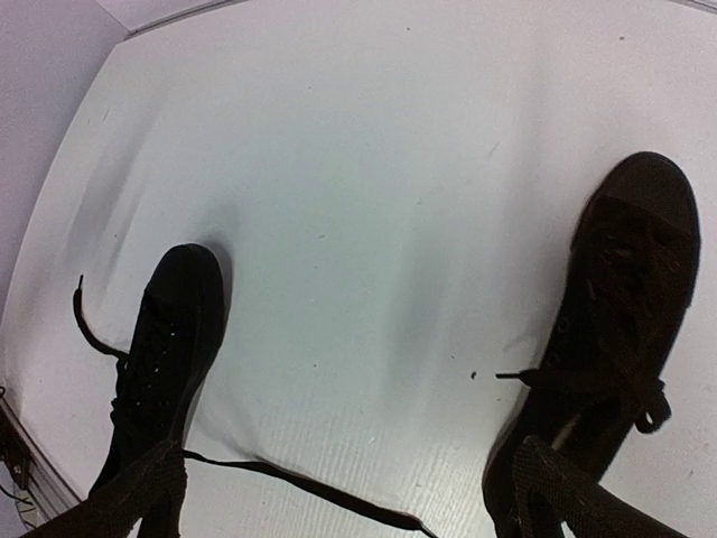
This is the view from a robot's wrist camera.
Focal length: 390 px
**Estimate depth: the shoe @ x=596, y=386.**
I'd estimate 15.4cm.

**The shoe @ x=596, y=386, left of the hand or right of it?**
Pretty sure it's right.

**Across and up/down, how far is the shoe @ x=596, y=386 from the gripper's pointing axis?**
It's 11.6cm right and 3.1cm down.

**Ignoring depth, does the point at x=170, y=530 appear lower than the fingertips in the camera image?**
Yes.

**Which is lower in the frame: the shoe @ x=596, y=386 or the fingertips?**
The fingertips are lower in the frame.

